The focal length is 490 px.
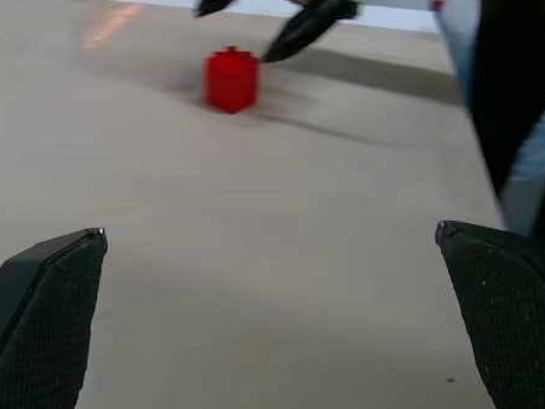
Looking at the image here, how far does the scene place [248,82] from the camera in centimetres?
36.1

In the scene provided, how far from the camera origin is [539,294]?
0.073 meters

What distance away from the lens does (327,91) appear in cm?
41.2

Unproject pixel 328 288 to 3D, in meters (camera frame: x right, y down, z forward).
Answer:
(0.026, 0.039, 0.229)

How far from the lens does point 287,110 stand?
1.246 feet

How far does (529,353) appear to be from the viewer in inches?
2.95

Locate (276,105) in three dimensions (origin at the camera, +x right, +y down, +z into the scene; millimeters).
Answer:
(2, -78, 385)

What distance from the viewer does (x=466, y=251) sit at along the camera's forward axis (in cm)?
9.5

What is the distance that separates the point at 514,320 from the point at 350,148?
27.3cm

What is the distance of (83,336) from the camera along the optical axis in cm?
8.4

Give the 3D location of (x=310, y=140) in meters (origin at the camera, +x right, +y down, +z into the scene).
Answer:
(0.026, -0.046, 0.350)

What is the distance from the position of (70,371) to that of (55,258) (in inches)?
0.74

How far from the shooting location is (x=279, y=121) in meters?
0.365

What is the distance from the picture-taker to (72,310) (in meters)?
0.078
